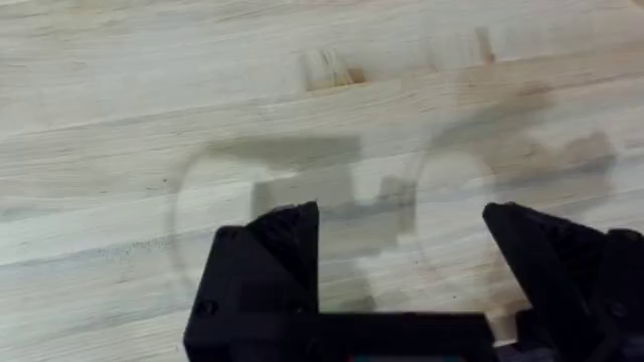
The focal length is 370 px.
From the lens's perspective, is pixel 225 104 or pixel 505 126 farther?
pixel 505 126

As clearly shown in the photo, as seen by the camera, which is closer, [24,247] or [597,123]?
[24,247]

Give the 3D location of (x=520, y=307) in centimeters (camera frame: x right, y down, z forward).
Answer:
(26.0, 15.8, 47.3)

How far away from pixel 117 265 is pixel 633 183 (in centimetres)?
65.4

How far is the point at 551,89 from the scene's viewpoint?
463 mm

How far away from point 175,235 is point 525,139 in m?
0.44

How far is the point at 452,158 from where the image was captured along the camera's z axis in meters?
0.45

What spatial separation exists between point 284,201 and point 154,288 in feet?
0.59

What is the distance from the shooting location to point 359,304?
1.481 ft

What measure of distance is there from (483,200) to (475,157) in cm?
5.5

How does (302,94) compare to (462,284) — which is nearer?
(302,94)

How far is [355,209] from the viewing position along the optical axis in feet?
1.46

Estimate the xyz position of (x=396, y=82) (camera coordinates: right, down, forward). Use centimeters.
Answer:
(9.4, -12.3, 44.2)

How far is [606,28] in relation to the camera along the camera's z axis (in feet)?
1.53

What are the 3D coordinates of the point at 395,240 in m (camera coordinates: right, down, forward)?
(0.095, 0.069, 0.451)

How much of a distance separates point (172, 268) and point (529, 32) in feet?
1.71

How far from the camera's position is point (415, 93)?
0.45 metres

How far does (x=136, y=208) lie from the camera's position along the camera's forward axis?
1.372ft

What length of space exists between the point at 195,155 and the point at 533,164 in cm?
41.7

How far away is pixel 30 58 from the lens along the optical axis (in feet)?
1.30

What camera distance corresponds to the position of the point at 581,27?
0.46 m
